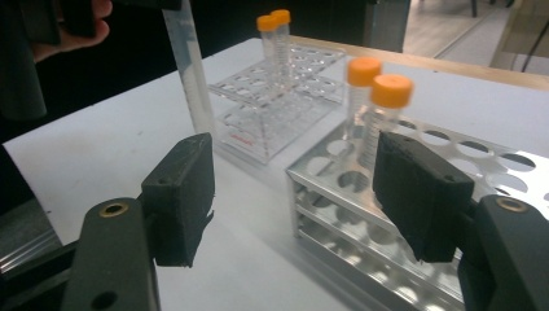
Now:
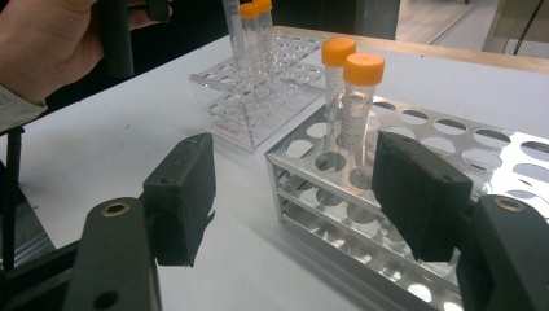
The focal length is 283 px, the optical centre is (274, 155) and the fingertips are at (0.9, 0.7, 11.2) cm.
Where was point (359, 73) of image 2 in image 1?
[387, 95]
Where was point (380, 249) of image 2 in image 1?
[395, 268]
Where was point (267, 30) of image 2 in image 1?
[283, 42]
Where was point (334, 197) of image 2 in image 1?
[352, 215]
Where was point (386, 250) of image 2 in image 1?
[402, 270]
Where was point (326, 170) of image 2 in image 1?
[345, 187]
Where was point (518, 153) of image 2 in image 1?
[545, 179]
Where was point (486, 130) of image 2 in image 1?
[510, 154]
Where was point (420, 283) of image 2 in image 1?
[436, 304]
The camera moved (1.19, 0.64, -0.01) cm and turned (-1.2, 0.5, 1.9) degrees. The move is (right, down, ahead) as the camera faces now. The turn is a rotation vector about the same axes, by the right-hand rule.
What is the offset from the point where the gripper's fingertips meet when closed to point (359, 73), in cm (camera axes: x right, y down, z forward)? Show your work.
Match in image 1: (387, 95)
Lens distortion: small
Without the rotation = (387, 95) rotated by (1.2, -0.5, -1.9) degrees = (383, 85)
Shift in x = 383 - 359 = 24 px
Pixels from centre = 383 - 274 = 109 px
Depth = (focal length * move right - pixels from centre * move ahead) / shift = (283 * 1.19 - 109 * (-0.01)) / 24 = (336.77 - (-1.09)) / 24 = 337.86 / 24 = 14.1 cm
Right of the camera = (x - centre x) * depth / focal length = (359 - 274) * 14.1 / 283 = 4.2 cm
Down from the camera = (y - centre y) * depth / focal length = (73 - 155) * 14.1 / 283 = -4.1 cm
Offset = (right, down, depth) - fingertips = (4.2, -4.1, 14.1) - (0.9, 0.7, 11.2) = (3.3, -4.8, 2.9) cm
Between the fingers? no
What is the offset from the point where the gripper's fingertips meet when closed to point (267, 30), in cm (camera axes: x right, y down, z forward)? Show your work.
Match in image 1: (283, 42)
Lens distortion: small
Without the rotation = (283, 42) rotated by (1.2, -0.5, -1.9) degrees = (277, 35)
Shift in x = 277 - 267 = 10 px
Pixels from centre = 277 - 274 = 3 px
Depth = (focal length * move right - pixels from centre * move ahead) / shift = (283 * 1.19 - 3 * (-0.01)) / 10 = (336.77 - (-0.03)) / 10 = 336.8 / 10 = 33.7 cm
Right of the camera = (x - centre x) * depth / focal length = (267 - 274) * 33.7 / 283 = -0.8 cm
Down from the camera = (y - centre y) * depth / focal length = (30 - 155) * 33.7 / 283 = -14.9 cm
Offset = (right, down, depth) - fingertips = (-0.8, -14.9, 33.7) - (0.9, 0.7, 11.2) = (-1.7, -15.6, 22.5) cm
Between the fingers? no
